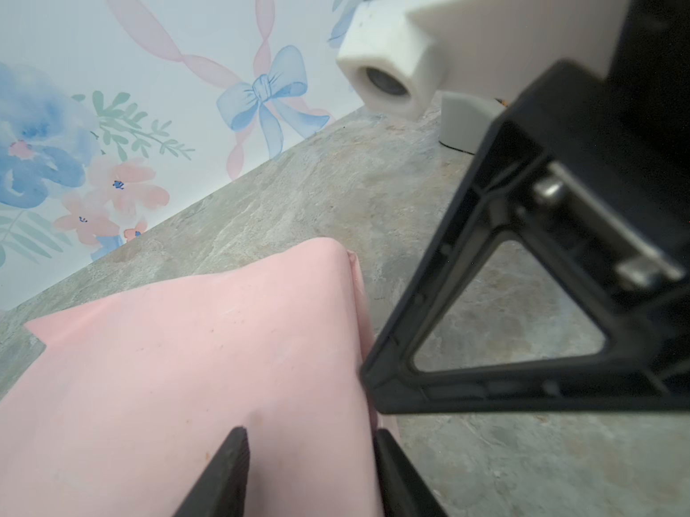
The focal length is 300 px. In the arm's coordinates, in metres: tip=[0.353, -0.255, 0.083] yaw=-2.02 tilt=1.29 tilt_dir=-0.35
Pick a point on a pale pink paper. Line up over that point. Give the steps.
Pale pink paper: at (179, 359)
Going straight down, the gripper lands at: (310, 445)
Gap right in the picture: about -0.059 m
Gap up in the picture: about 0.037 m
Picture right, in the arm's axes = (cos(yaw), sin(yaw)) = (cos(-2.02), sin(-2.02)) = (-0.434, -0.901)
Picture up, in the arm's axes = (-sin(yaw), cos(yaw)) = (0.901, -0.434)
Move = gap right * picture right + gap up * picture up = -0.059 * (-0.434, -0.901) + 0.037 * (0.901, -0.434) = (0.059, 0.037) m
Target = tip + move = (0.353, -0.255) + (0.059, 0.037) = (0.412, -0.218) m
Distance to move = sqrt(0.059^2 + 0.037^2) = 0.070 m
Lined up to begin with (within 0.02 m)? 0.070 >= 0.02, so no
